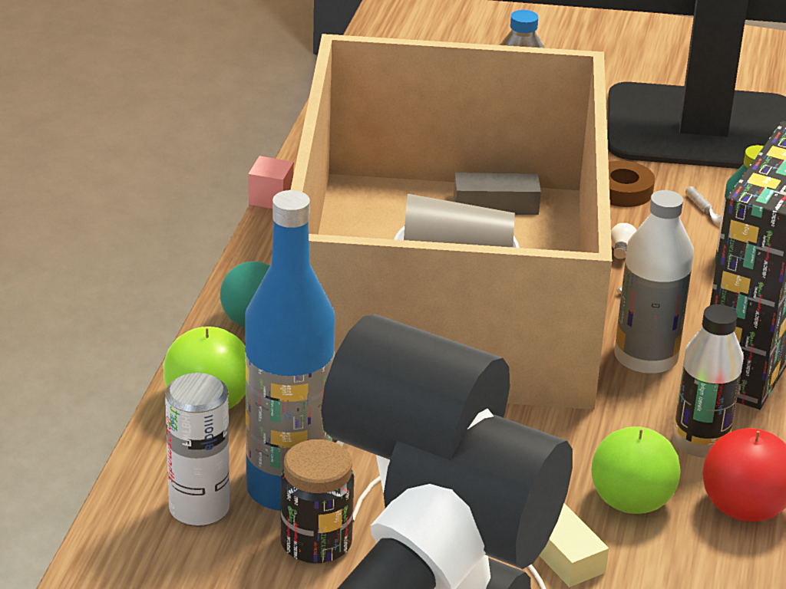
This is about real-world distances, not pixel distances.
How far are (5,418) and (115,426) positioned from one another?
169 mm

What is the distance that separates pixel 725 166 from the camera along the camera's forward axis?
2.325 meters

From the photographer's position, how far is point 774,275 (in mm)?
1877

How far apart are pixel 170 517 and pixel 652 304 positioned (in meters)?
0.502

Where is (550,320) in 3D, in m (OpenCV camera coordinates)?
(0.145, 0.024, 1.898)

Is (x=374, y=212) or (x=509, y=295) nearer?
(x=509, y=295)

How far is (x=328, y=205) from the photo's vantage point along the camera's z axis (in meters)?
2.227

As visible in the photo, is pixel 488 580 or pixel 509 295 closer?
pixel 488 580

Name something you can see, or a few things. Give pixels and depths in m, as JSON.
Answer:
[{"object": "can", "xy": [197, 449], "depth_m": 1.742}]

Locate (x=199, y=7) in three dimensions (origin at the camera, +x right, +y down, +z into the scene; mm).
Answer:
(-405, -601, 4303)

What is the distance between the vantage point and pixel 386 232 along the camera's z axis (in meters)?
2.186

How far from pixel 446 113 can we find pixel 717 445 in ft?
1.889

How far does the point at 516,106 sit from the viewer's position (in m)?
2.216

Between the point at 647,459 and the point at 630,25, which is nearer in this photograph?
the point at 647,459

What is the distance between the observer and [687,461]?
189.5 centimetres

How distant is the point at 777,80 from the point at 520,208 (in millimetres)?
464

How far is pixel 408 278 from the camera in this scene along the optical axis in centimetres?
188.2

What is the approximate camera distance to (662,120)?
239.2cm
